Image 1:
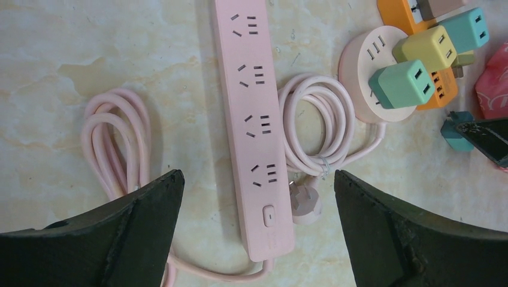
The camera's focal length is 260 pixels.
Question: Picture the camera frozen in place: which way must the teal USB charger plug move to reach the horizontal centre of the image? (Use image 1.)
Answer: Left

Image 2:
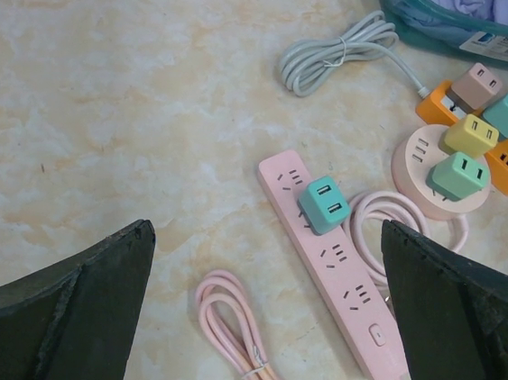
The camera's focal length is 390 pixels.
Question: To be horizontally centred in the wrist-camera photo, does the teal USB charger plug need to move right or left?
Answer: Left

